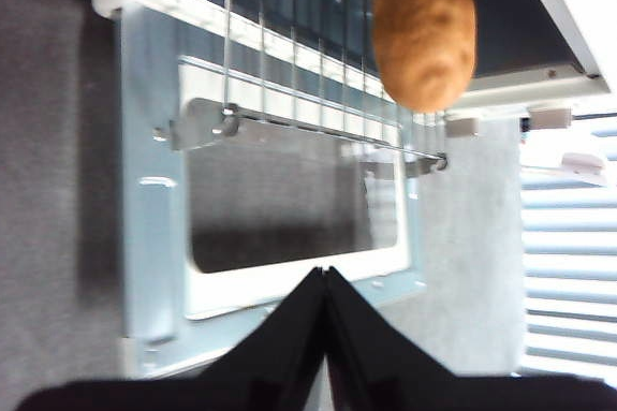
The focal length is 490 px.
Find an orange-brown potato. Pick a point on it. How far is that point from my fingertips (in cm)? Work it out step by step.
Where the fingertips would meet: pixel (327, 301), depth ≈ 12.3 cm
Orange-brown potato: pixel (425, 31), depth ≈ 26.2 cm
Forward = object depth - fingertip depth = 26.2 - 12.3 = 13.9 cm
Right of the fingertips ≈ 5.4 cm
Down from the fingertips ≈ -11.1 cm
Straight-line distance = √(forward² + right² + down²) = √(13.9² + 5.4² + (-11.1)²) = 18.6 cm
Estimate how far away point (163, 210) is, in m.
0.216
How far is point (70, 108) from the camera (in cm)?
23.4
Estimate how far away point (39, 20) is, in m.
0.224
